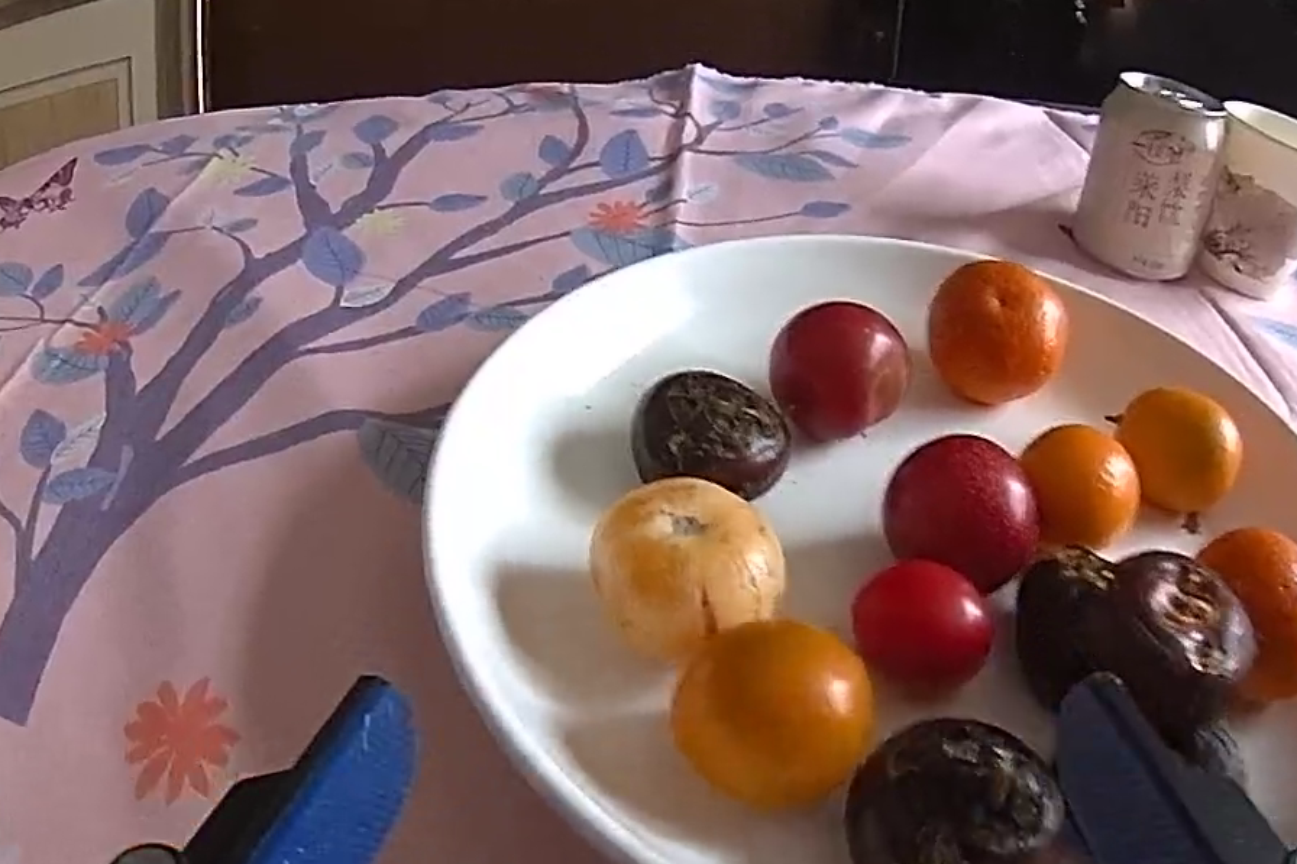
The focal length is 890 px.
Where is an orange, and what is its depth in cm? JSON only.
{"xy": [999, 326], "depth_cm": 26.5}
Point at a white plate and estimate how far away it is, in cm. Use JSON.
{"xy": [531, 456], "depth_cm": 23.0}
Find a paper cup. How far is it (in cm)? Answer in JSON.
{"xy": [1280, 168], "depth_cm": 34.2}
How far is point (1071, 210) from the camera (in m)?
0.44
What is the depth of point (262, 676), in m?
0.19
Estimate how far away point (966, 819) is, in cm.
14.0
